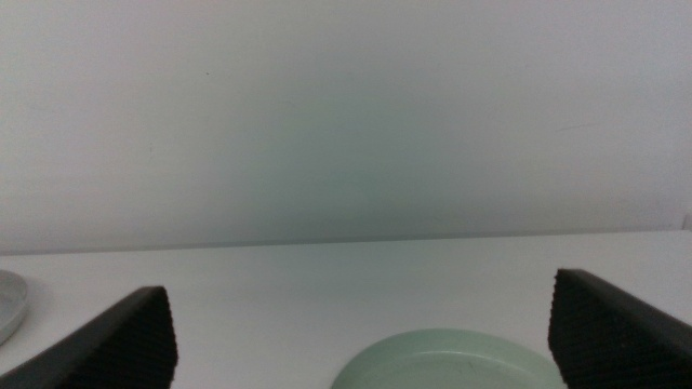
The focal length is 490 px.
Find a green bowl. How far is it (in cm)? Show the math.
Location: (426, 358)
Endpoints: (353, 358), (546, 358)
Size in the image = 546 − 353 = 193 px
True size ≈ 15.7 cm
Depth = focal length × true size ÷ size in the image = 490 × 15.7 ÷ 193 = 39.9 cm
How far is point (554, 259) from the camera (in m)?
0.57
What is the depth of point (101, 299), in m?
0.51
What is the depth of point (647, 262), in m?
0.56
